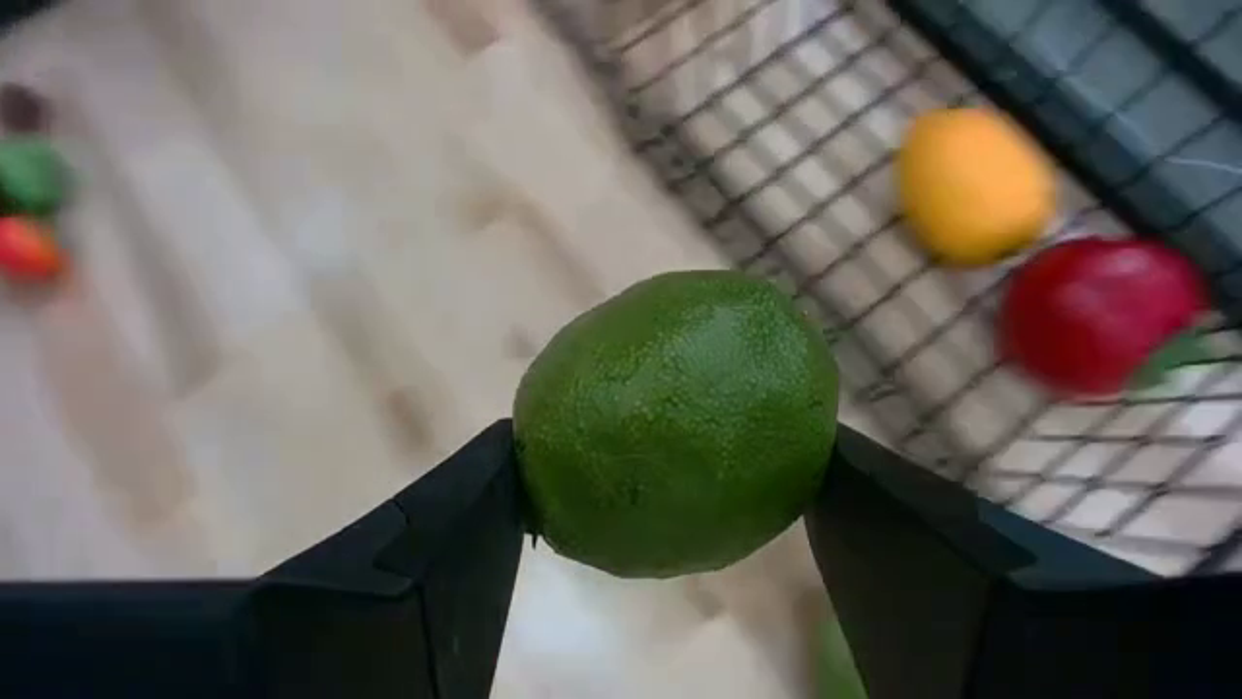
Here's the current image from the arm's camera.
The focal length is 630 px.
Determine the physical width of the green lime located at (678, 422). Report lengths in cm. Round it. ~5 centimetres.
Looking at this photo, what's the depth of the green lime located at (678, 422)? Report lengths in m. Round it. ~0.08 metres.
